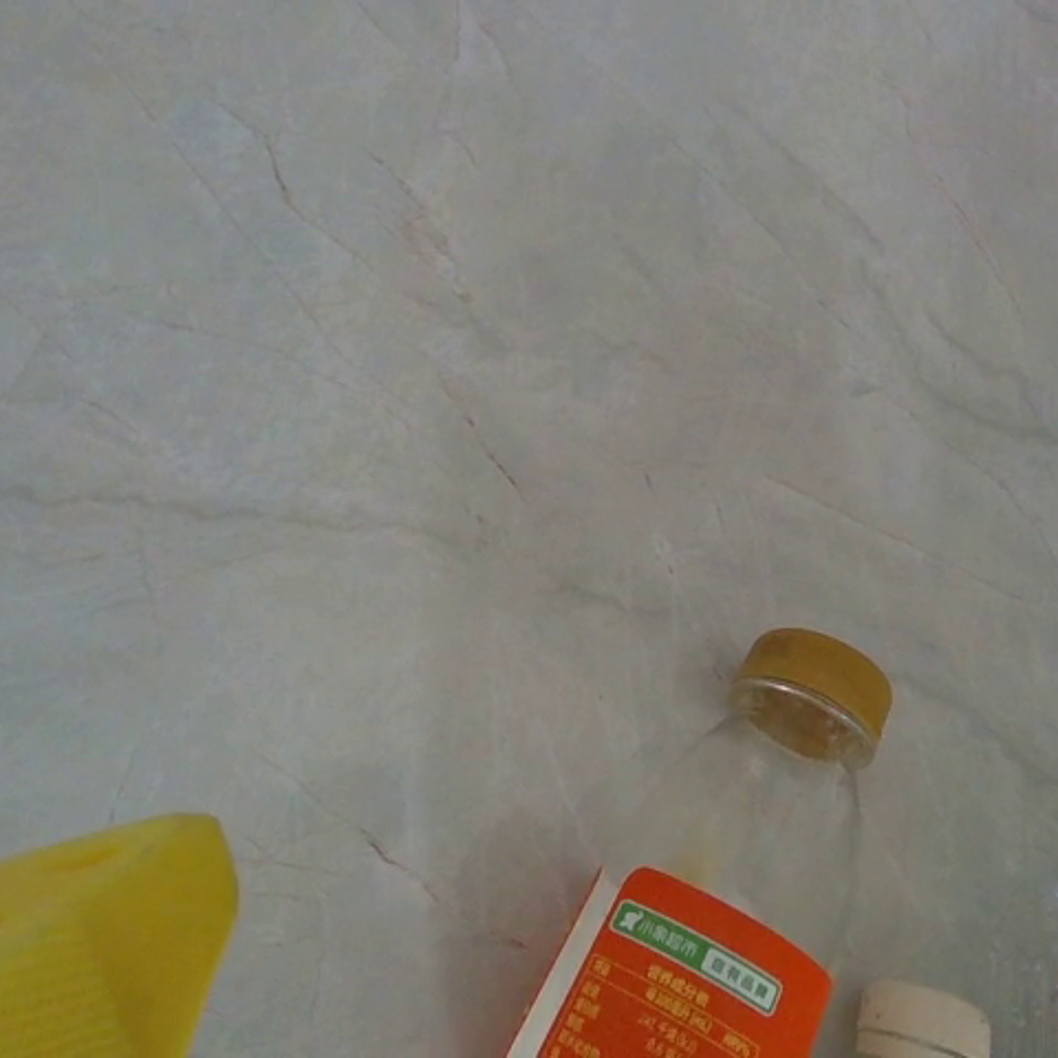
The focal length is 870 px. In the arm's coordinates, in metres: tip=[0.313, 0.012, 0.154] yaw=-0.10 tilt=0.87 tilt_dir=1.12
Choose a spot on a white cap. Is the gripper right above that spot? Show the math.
White cap: at (907, 1019)
Spot straight below the gripper: (455, 854)
Error right in the image ≈ 0.110 m
Error up in the image ≈ -0.040 m
Image right, in the arm's axes = (cos(yaw), sin(yaw)) = (cos(-0.10), sin(-0.10)) = (0.995, -0.100)
Image up, in the arm's axes = (-sin(yaw), cos(yaw)) = (0.100, 0.995)
Move = error right × image right + error up × image up = 0.110 × (0.995, -0.100) + (-0.040) × (0.100, 0.995) = (0.105, -0.051) m
Goal = tip + move = (0.313, 0.012) + (0.105, -0.051) = (0.418, -0.039) m
Length of the move = √(0.105² + (-0.051)²) = 0.117 m
Lined up (within 0.02 m)? 0.117 ≥ 0.02, so no
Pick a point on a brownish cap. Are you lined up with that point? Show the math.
Brownish cap: at (805, 660)
Spot straight below the gripper: (455, 854)
Error right in the image ≈ 0.075 m
Error up in the image ≈ 0.045 m
Image right, in the arm's axes = (cos(yaw), sin(yaw)) = (cos(-0.10), sin(-0.10)) = (0.995, -0.100)
Image up, in the arm's axes = (-sin(yaw), cos(yaw)) = (0.100, 0.995)
Move = error right × image right + error up × image up = 0.075 × (0.995, -0.100) + 0.045 × (0.100, 0.995) = (0.079, 0.037) m
Goal = tip + move = (0.313, 0.012) + (0.079, 0.037) = (0.392, 0.049) m
Length of the move = √(0.079² + 0.037²) = 0.087 m
Lined up (within 0.02 m)? 0.087 ≥ 0.02, so no
